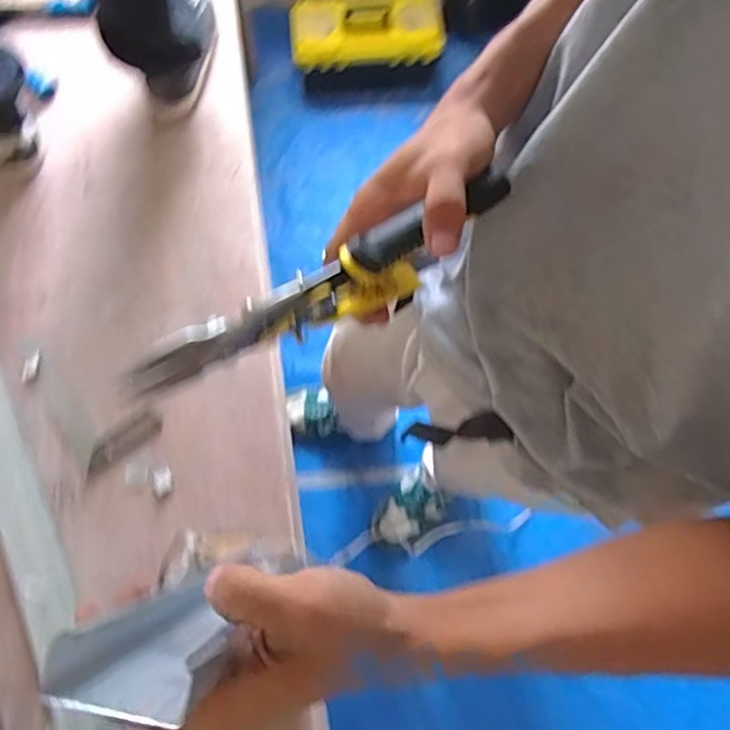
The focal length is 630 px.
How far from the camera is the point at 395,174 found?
1.233 ft

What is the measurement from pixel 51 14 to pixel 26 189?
1.108ft

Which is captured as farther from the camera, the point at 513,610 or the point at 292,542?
the point at 292,542

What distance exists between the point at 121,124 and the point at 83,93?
172 millimetres

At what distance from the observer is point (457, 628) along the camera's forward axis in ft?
1.06

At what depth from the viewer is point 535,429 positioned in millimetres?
476

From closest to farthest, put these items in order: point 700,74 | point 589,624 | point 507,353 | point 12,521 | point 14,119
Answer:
point 700,74, point 589,624, point 507,353, point 12,521, point 14,119

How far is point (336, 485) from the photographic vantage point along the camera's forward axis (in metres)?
1.46

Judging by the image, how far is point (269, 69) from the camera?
5.774ft

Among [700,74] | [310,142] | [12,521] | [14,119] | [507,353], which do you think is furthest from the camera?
[310,142]

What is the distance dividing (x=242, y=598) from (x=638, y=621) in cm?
19.3

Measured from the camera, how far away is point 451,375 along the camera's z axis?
1.807ft

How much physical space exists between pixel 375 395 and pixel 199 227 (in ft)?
1.18

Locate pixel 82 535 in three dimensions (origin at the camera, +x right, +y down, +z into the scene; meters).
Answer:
(-0.309, 0.181, 0.699)

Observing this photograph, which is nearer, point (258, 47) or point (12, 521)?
point (12, 521)

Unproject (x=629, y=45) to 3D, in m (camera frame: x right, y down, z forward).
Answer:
(0.126, -0.153, 0.291)

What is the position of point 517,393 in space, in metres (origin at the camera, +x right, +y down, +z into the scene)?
(0.109, 0.017, 0.471)

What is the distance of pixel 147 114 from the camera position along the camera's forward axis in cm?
86.8

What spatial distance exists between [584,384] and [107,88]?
0.91 metres

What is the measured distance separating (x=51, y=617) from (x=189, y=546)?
17.1 cm

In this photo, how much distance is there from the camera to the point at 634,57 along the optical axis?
11.55 inches

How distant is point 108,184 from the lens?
0.85 metres
